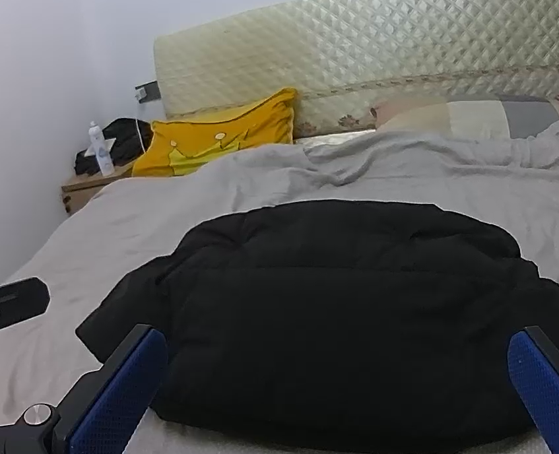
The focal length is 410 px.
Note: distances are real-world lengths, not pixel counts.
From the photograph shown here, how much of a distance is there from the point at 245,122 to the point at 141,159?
428 millimetres

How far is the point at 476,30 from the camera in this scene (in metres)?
1.15

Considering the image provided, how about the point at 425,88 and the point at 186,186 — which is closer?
the point at 186,186

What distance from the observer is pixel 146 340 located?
0.11m

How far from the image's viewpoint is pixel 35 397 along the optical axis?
0.54 metres

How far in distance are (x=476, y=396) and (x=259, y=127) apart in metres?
1.20

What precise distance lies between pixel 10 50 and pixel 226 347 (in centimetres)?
168.4

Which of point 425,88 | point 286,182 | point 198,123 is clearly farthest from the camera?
point 198,123

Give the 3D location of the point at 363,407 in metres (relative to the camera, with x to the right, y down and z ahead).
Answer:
(0.069, 0.157, 0.319)

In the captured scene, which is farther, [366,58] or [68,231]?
[366,58]

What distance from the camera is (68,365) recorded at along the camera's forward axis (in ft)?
1.96

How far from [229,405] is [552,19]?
1.48 m

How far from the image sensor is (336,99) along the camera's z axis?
1426mm

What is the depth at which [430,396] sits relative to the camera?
30.5 cm

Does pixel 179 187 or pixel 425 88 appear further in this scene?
pixel 425 88

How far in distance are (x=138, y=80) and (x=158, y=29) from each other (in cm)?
27.7

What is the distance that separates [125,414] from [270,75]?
4.952 ft

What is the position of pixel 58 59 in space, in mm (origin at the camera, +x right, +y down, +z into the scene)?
(-1070, -761, 1584)

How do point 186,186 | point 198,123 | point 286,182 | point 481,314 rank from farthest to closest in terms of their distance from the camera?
point 198,123 → point 186,186 → point 286,182 → point 481,314

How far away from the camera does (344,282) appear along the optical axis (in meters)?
0.39

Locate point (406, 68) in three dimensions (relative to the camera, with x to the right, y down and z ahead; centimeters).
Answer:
(43.9, -56.5, 130.2)

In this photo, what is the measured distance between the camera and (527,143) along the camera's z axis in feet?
2.80

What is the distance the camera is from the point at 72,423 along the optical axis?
0.231 feet
